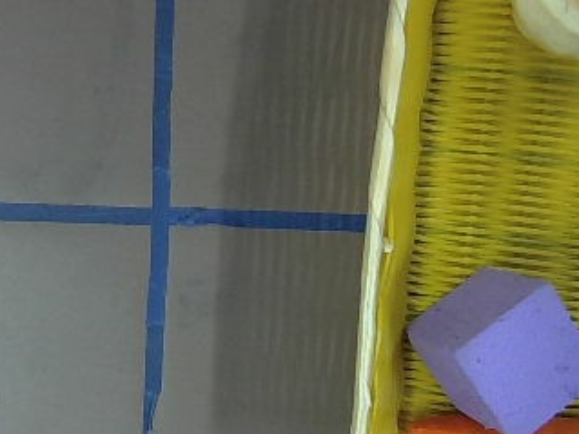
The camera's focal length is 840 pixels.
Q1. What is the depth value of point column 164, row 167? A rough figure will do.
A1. I'd estimate 47 cm.

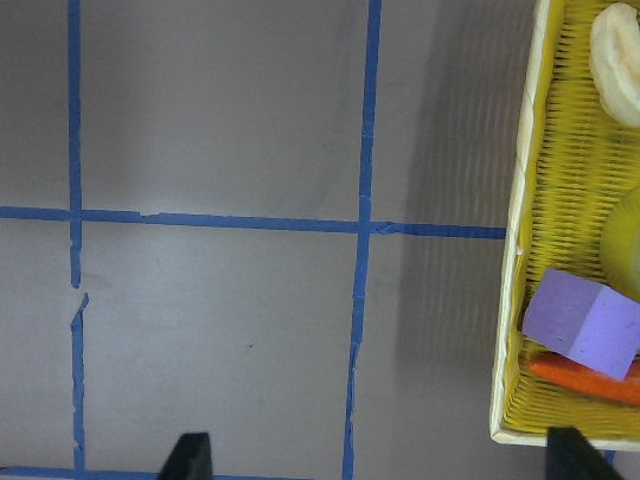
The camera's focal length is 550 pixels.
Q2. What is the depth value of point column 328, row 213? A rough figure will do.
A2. I'd estimate 48 cm.

